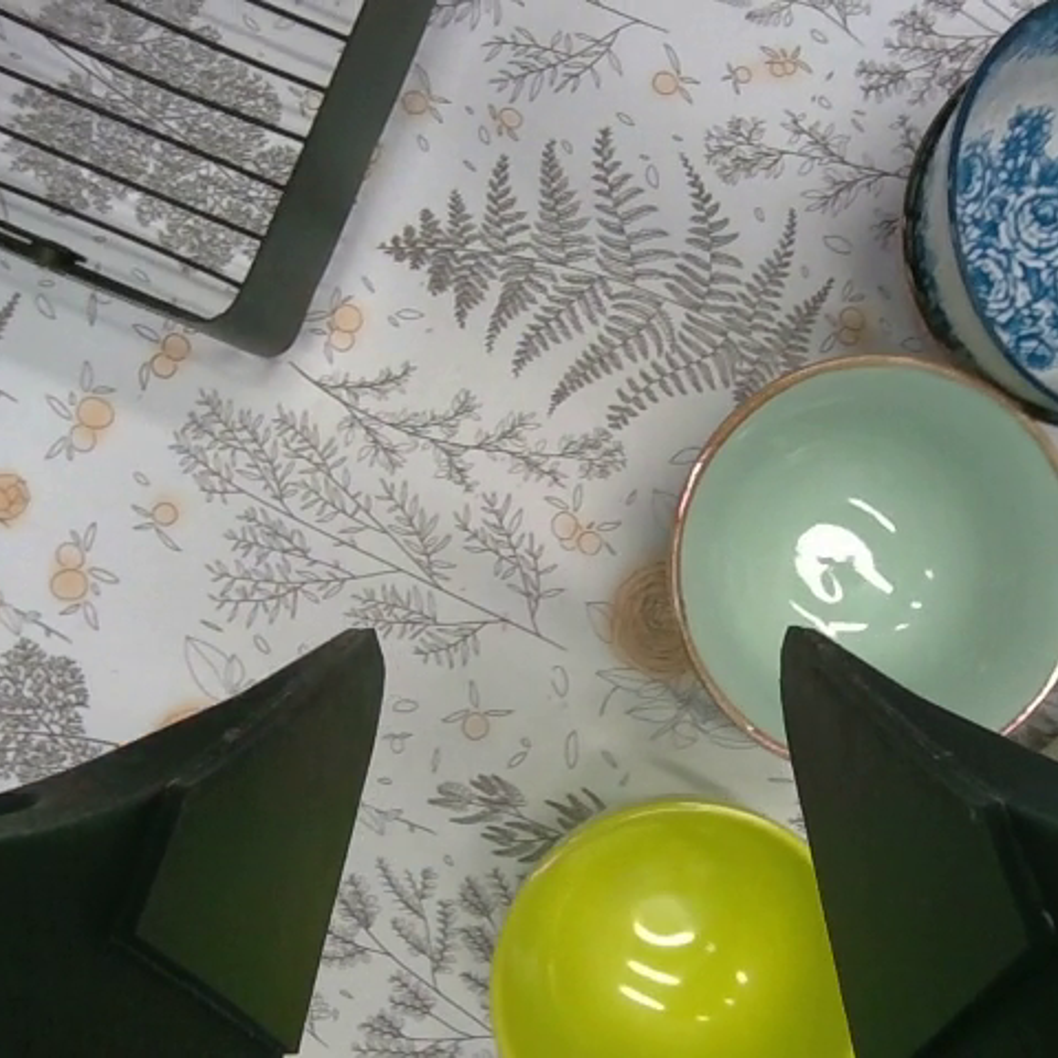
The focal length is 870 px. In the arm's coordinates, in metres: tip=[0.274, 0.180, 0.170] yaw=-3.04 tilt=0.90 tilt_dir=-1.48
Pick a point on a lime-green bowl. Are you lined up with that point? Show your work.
Lime-green bowl: pixel (666, 935)
Going straight down, the gripper lands at: (581, 606)
Gap right in the image: about 0.028 m
Gap up in the image: about -0.107 m
Image right, in the arm's axes = (cos(yaw), sin(yaw)) = (cos(-3.04), sin(-3.04)) = (-0.995, -0.101)
Image up, in the arm's axes = (-sin(yaw), cos(yaw)) = (0.101, -0.995)
Move = gap right * image right + gap up * image up = 0.028 * (-0.995, -0.101) + (-0.107) * (0.101, -0.995) = (-0.039, 0.104) m
Goal = tip + move = (0.274, 0.180) + (-0.039, 0.104) = (0.235, 0.284) m
Length of the move = sqrt((-0.039)^2 + 0.104^2) = 0.111 m
Lined up (within 0.02 m)? 0.111 >= 0.02, so no
